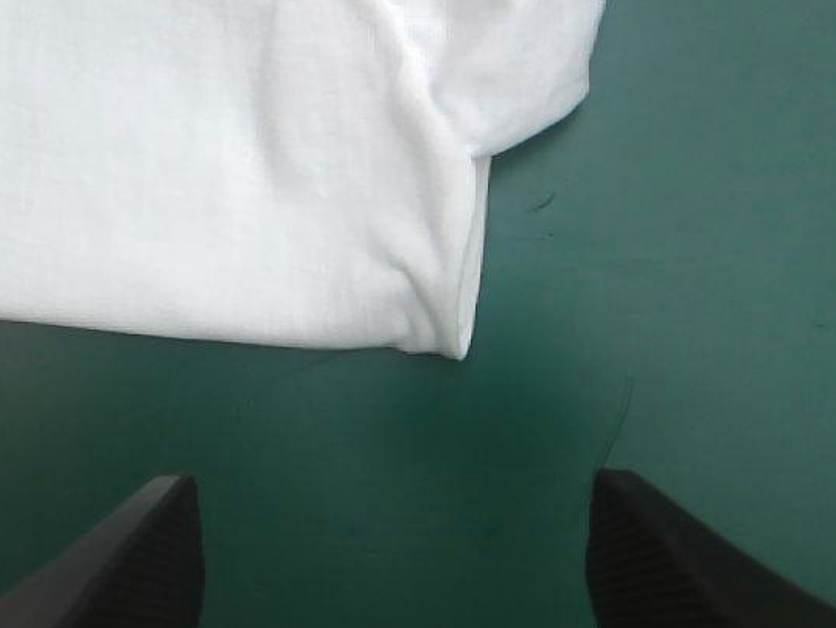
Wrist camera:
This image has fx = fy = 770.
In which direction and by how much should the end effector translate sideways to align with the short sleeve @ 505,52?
Estimate: 3.3 cm to the right.
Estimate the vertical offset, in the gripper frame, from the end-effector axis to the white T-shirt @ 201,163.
It's 3.4 cm up.
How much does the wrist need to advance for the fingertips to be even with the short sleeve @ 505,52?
That'd be 12.1 cm.
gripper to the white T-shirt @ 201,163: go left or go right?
From what I can see, left.
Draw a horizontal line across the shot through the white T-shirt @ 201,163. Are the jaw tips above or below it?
In the shot, the jaw tips are below the white T-shirt @ 201,163.
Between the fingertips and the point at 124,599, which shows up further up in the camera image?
In the camera image, the fingertips appear further up.
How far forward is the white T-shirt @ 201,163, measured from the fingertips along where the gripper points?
Looks like 14.7 cm.
